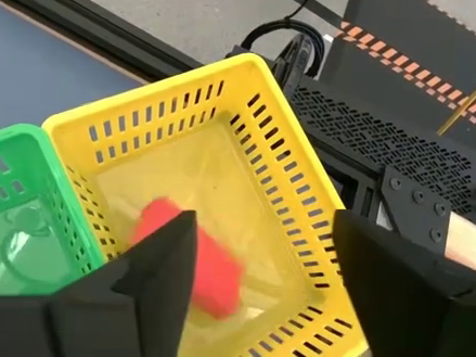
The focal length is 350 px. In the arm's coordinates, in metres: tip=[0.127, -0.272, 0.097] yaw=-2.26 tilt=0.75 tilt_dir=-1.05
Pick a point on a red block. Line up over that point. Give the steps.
Red block: at (217, 278)
Going straight down, the gripper lands at: (195, 251)
Error right in the picture ≈ 0.008 m
Error up in the picture ≈ -0.015 m
Picture right, in the arm's axes = (cos(yaw), sin(yaw)) = (cos(-2.26), sin(-2.26)) = (-0.636, -0.772)
Picture up, in the arm's axes = (-sin(yaw), cos(yaw)) = (0.772, -0.636)
Move = error right × picture right + error up × picture up = 0.008 × (-0.636, -0.772) + (-0.015) × (0.772, -0.636) = (-0.017, 0.003) m
Target = tip + move = (0.127, -0.272) + (-0.017, 0.003) = (0.110, -0.269) m
Distance to move = √((-0.017)² + 0.003²) = 0.017 m
Already lined up (within 0.02 m)? 0.017 < 0.02, so yes
